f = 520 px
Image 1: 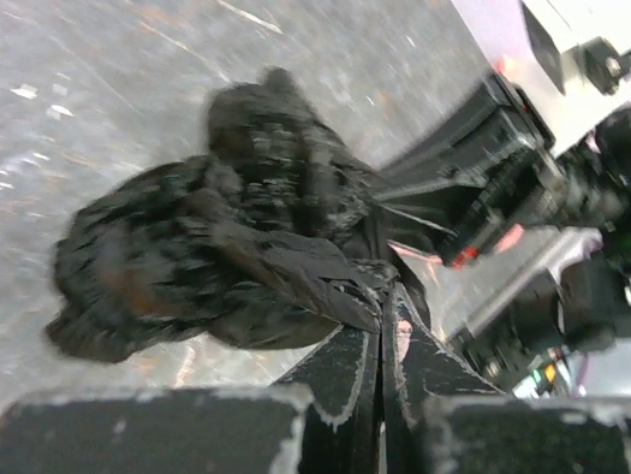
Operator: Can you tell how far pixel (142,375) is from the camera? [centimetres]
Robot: 37.4 cm
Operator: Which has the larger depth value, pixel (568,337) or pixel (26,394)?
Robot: pixel (568,337)
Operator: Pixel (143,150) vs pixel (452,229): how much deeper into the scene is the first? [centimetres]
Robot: 13.4 cm
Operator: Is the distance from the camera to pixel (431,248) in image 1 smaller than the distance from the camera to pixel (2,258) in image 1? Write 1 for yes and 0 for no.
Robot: 1
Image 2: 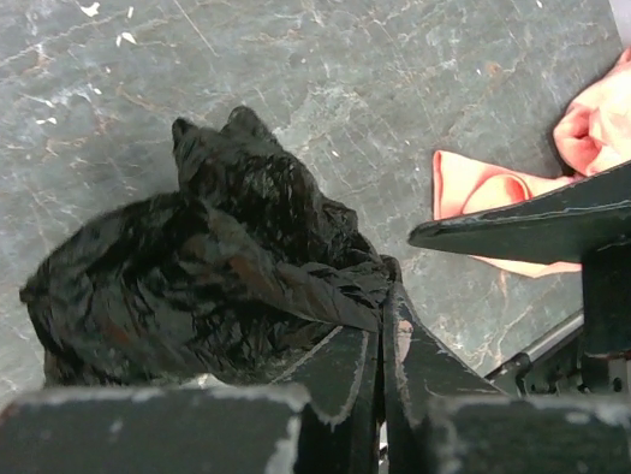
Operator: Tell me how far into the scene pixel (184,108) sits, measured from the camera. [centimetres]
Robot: 35.7 cm
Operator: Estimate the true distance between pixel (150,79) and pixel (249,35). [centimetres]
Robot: 8.0 cm
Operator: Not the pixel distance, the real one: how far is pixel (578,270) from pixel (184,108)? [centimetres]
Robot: 40.9 cm
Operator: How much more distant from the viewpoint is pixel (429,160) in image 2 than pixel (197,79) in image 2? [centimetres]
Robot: 8.2 cm
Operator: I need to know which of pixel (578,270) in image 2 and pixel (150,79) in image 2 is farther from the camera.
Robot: pixel (578,270) in image 2
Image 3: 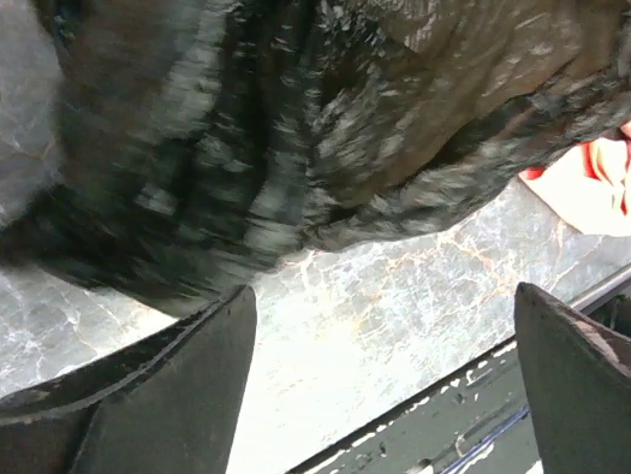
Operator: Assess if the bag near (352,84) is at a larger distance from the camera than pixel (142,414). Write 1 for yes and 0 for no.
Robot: 1
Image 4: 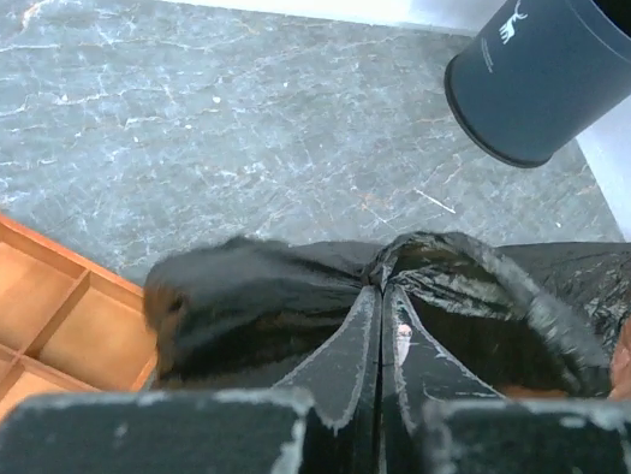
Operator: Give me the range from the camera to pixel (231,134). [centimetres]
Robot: 62.6 cm
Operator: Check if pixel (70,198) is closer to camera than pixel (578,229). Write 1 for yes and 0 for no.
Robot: 1
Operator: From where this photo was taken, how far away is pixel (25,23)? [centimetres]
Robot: 59.4 cm
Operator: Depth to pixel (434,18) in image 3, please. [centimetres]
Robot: 16.9 cm
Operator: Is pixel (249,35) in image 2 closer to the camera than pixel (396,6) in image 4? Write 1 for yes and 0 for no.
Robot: 1
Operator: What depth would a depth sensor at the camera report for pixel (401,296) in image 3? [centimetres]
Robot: 34.2 cm
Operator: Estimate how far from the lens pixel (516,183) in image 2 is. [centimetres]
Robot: 47.0 cm
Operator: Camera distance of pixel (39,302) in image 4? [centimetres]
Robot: 48.2 cm
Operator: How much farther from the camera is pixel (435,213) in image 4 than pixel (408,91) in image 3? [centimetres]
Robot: 51.2 cm
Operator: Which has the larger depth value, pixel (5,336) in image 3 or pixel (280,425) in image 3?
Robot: pixel (280,425) in image 3
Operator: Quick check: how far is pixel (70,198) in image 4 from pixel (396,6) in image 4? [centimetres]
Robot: 56.4 cm
